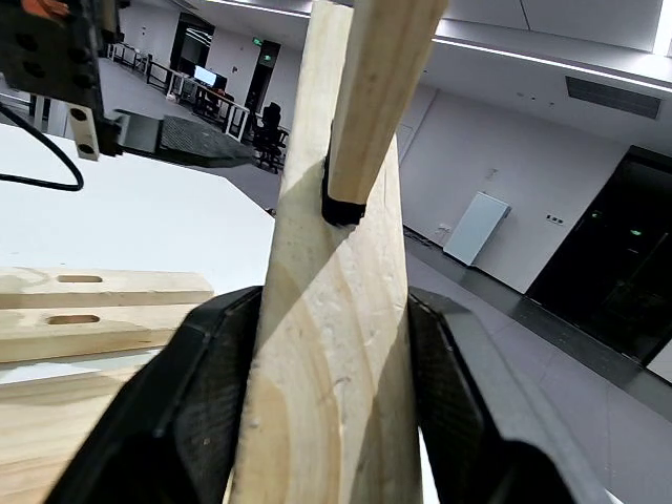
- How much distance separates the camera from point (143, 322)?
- 9.9 in
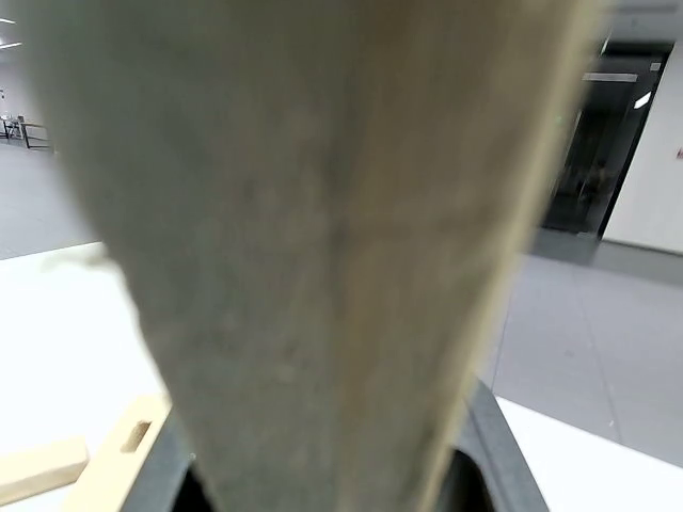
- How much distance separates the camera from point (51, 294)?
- 20.3 in
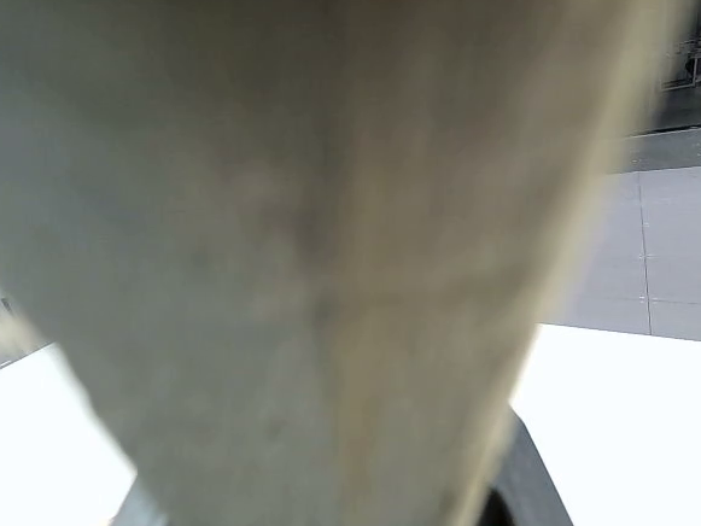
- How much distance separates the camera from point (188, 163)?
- 1.4 in
